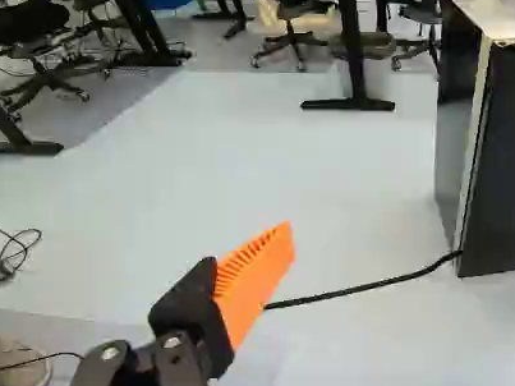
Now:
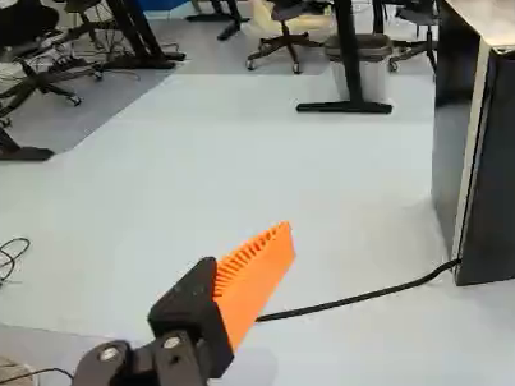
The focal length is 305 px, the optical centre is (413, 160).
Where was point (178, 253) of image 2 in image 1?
[186, 244]
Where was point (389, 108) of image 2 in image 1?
[391, 105]
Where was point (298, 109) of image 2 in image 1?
[302, 106]
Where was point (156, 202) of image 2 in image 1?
[165, 195]
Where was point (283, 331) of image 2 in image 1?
[289, 319]
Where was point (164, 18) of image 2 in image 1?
[170, 16]
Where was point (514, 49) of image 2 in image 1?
[514, 42]
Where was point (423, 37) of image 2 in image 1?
[426, 36]
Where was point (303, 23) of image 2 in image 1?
[308, 22]
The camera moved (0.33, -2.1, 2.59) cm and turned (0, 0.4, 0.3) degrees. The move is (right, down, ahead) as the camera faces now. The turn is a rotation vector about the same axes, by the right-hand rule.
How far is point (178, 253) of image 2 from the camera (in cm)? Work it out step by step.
Match in image 1: (186, 244)
Lens distortion: small
Without the rotation = (186, 244) rotated by (0, -0.4, -0.3) degrees = (183, 246)
Parallax in y = 246 − 253 = -7 px, too small to triangulate
Depth by eye ≈ 110.1 cm
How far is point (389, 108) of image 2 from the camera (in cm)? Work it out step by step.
Match in image 1: (391, 105)
Lens distortion: small
Without the rotation = (391, 105) rotated by (0, -0.4, -0.3) degrees = (389, 105)
Parallax in y = 105 − 108 = -3 px, too small to triangulate
Depth by eye ≈ 179.9 cm
